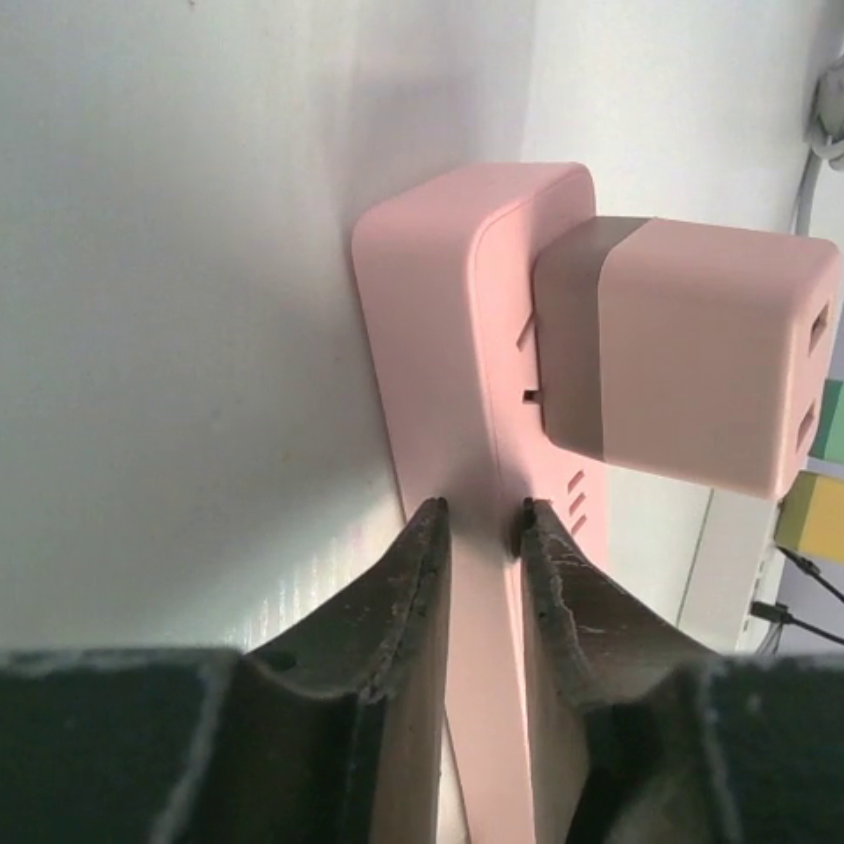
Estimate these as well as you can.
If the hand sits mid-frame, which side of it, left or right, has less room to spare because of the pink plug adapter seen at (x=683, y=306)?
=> right
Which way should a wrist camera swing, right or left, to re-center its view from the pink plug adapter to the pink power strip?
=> left
